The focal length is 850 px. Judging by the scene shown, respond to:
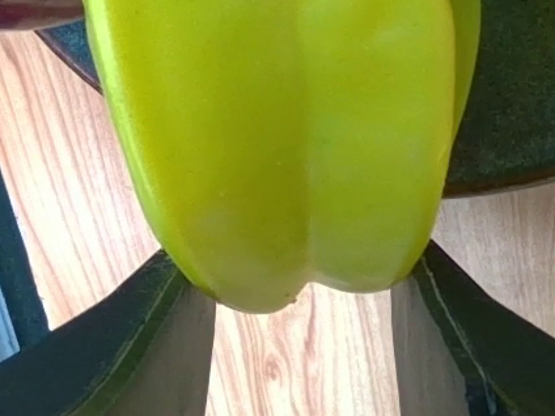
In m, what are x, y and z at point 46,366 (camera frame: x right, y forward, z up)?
(-0.024, 0.089, -0.016)

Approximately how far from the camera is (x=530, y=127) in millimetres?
140

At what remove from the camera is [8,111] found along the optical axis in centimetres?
23.2

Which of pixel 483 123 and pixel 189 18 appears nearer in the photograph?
pixel 189 18

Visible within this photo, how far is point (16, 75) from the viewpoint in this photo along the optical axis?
227 mm

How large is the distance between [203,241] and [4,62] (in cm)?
14.3

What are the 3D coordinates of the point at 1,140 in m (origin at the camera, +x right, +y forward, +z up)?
(-0.077, 0.237, 0.019)

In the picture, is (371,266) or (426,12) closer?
(426,12)

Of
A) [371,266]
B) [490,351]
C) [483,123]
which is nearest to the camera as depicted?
[490,351]

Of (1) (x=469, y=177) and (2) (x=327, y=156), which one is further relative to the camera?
(1) (x=469, y=177)

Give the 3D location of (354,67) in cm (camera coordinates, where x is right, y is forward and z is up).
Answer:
(0.9, 9.6, 1.6)

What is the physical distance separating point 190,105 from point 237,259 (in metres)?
0.03

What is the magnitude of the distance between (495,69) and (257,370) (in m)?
0.11

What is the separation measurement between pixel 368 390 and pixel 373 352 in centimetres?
1.1

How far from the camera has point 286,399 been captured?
21.8 cm

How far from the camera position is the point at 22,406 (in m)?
0.08

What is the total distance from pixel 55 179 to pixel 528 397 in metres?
0.18

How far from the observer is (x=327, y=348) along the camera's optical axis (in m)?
0.21

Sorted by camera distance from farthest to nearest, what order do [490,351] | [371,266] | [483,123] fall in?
1. [483,123]
2. [371,266]
3. [490,351]

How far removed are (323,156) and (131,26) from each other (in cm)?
2.8

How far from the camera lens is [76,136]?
22.4cm

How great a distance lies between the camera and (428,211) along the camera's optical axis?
0.11 m

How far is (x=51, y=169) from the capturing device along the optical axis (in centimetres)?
23.2
